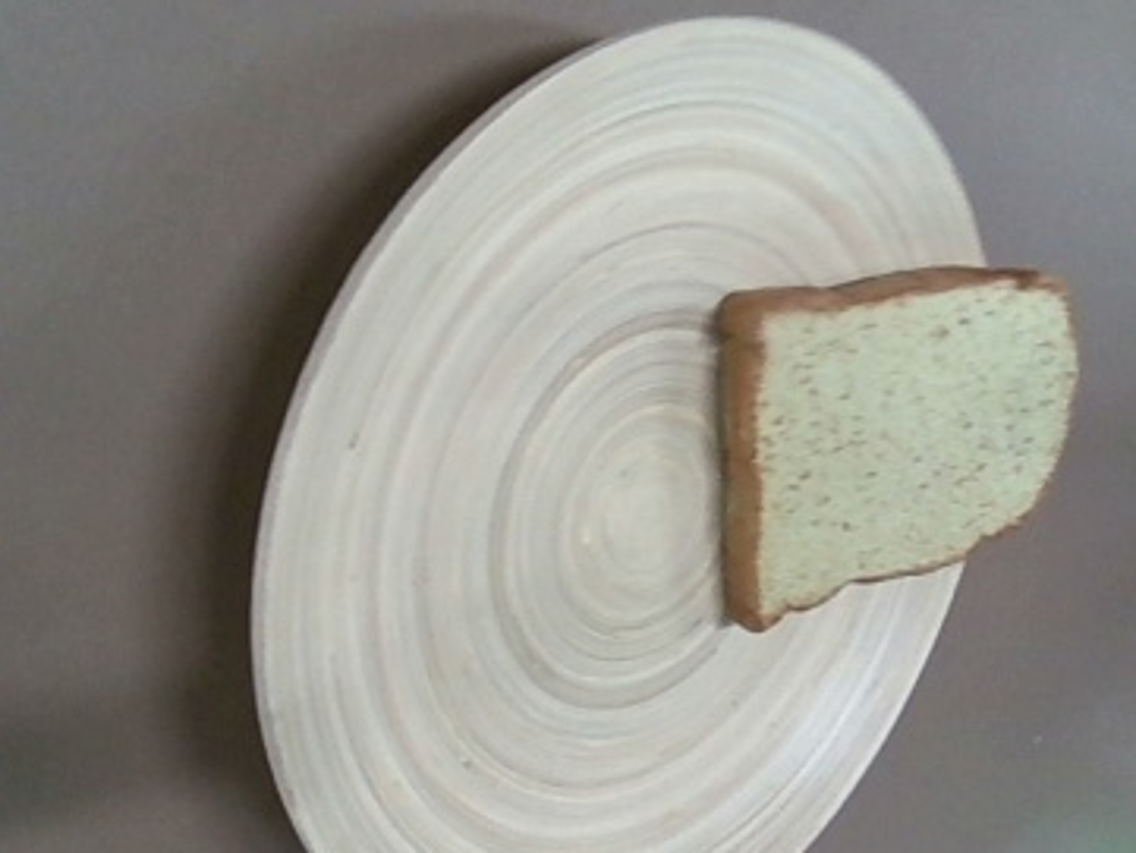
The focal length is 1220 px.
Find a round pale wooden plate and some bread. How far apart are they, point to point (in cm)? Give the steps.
Round pale wooden plate: pixel (539, 760), depth ≈ 38.5 cm
Bread: pixel (898, 404), depth ≈ 41.2 cm
Offset across the image ≈ 16.6 cm
Depth offset = 41.2 - 38.5 = 2.7 cm
Straight-line distance = sqrt(offset across the image^2 + depth offset^2) = sqrt(16.6^2 + 2.7^2) = 16.8 cm
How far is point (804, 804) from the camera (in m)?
0.465
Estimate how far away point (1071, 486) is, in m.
0.617
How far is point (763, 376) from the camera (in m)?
0.382
